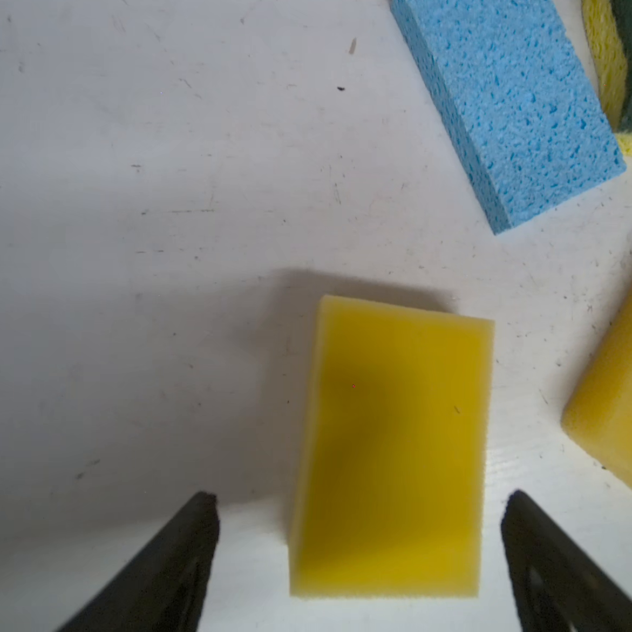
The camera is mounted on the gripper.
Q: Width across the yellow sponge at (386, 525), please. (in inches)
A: 2.7 inches
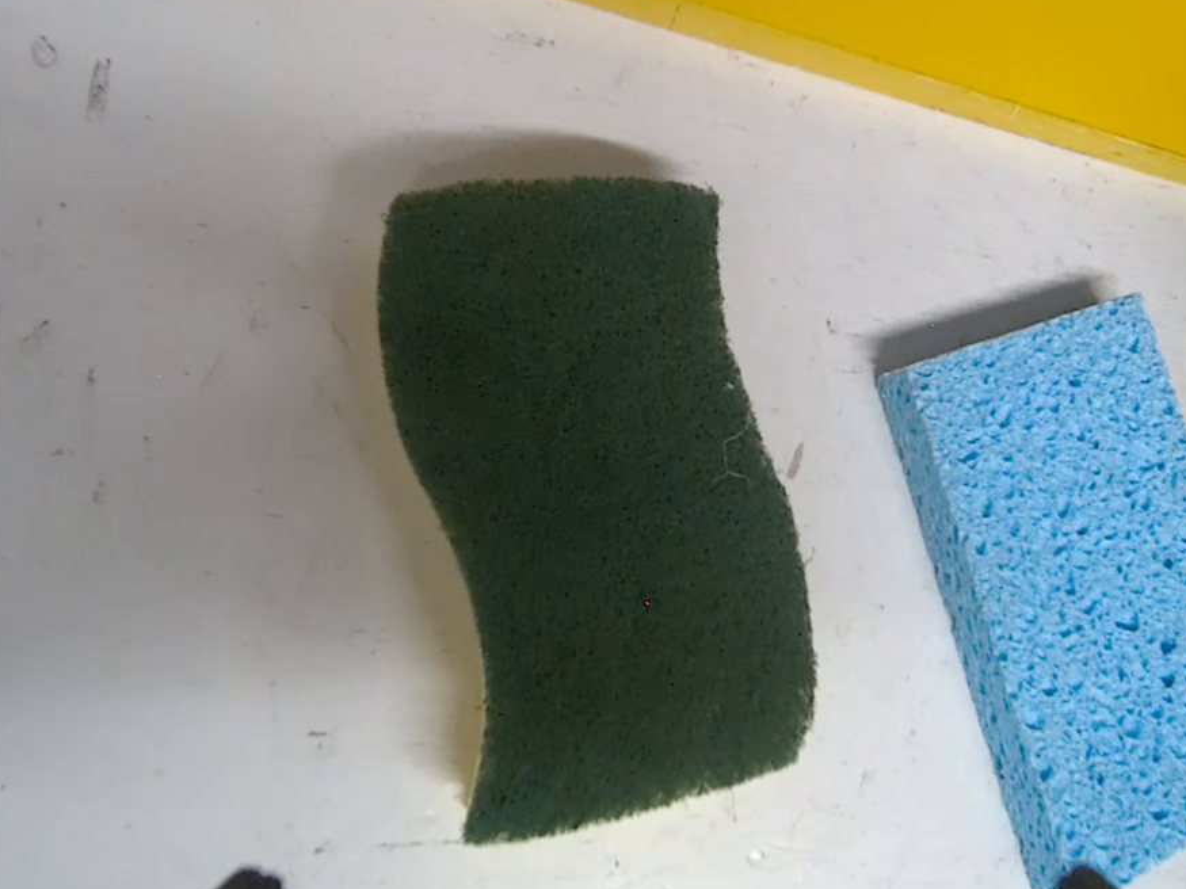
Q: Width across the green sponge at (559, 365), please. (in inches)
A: 2.5 inches
